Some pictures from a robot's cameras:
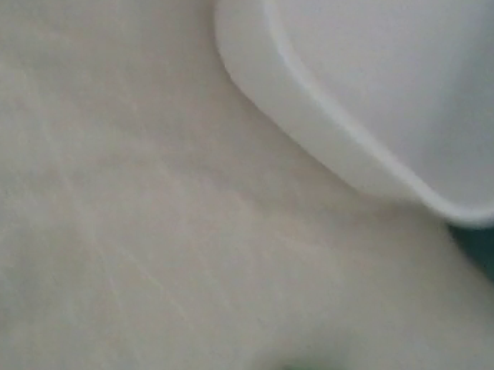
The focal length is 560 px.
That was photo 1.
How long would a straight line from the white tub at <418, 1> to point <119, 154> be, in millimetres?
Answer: 198 mm
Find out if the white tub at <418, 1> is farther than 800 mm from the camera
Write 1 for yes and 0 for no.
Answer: 0
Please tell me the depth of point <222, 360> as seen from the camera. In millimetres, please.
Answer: 251 mm
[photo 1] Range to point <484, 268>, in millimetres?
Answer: 317 mm
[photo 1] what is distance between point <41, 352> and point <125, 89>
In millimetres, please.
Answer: 107 mm
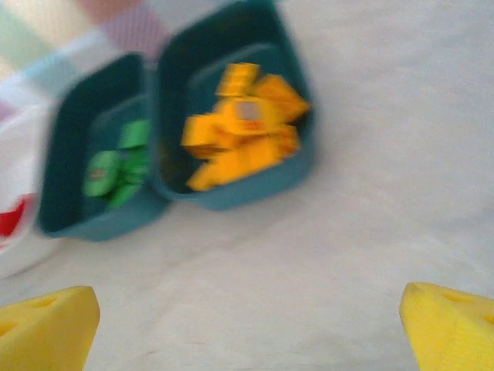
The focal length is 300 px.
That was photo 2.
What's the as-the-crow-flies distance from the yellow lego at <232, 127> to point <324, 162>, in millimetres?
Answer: 96 mm
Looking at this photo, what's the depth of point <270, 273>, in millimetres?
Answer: 272 mm
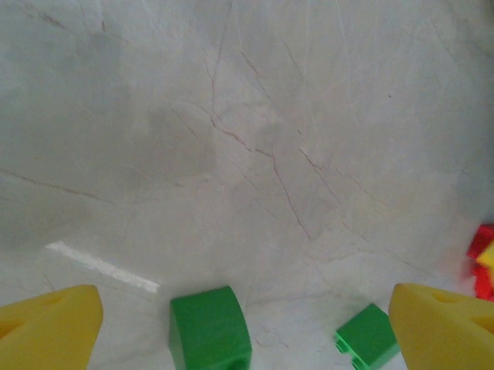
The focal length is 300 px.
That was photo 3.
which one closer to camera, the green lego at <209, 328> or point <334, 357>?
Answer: the green lego at <209, 328>
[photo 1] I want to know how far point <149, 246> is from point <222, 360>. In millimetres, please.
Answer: 61 mm
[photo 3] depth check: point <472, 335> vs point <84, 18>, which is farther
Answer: point <84, 18>
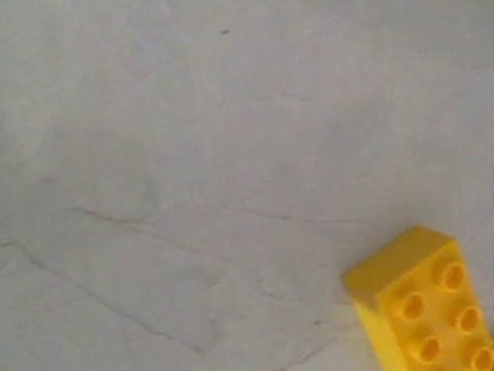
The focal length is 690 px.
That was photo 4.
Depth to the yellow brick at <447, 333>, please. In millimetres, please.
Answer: 207 mm
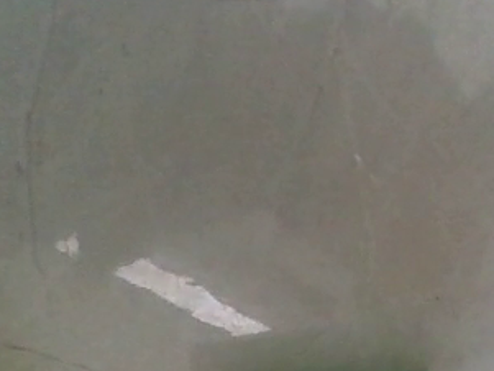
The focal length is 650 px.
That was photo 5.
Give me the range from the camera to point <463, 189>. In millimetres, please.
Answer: 76 mm
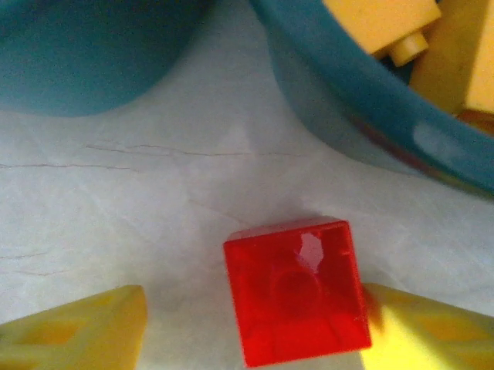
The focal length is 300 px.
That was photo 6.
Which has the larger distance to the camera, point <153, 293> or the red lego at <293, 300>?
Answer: point <153, 293>
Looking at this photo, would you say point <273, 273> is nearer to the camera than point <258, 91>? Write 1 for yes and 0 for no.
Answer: 1
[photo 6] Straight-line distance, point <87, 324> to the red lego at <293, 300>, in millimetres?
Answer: 49 mm
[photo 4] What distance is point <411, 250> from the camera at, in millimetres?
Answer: 207 mm
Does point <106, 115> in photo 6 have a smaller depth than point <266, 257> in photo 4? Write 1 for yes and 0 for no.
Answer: 1
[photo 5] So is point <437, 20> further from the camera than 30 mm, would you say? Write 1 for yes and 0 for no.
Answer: 1
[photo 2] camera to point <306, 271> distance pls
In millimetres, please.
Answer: 260 mm
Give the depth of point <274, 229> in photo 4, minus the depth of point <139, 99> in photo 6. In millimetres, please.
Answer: 99 mm
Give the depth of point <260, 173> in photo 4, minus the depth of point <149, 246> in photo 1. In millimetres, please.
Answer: -40 mm
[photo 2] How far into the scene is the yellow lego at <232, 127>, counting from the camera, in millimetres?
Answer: 286 mm
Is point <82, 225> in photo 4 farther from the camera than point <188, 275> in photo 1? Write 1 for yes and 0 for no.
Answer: 0
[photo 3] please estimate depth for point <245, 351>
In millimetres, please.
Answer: 137 mm
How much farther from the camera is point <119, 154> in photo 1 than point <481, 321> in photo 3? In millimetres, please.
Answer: 159 mm
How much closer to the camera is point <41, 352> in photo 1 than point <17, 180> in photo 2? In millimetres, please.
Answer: 286 mm
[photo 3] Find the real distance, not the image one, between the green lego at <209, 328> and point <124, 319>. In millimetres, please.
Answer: 39 mm
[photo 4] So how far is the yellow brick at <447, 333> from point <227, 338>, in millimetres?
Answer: 67 mm
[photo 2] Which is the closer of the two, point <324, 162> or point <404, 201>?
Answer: point <404, 201>
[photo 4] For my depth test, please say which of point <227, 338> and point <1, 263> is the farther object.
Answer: point <227, 338>
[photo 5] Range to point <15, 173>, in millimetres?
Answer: 65 mm
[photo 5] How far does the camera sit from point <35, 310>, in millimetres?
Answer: 73 mm
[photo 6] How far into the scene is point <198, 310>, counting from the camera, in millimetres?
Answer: 98 mm
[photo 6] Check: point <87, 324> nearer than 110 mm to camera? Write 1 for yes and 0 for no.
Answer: 1
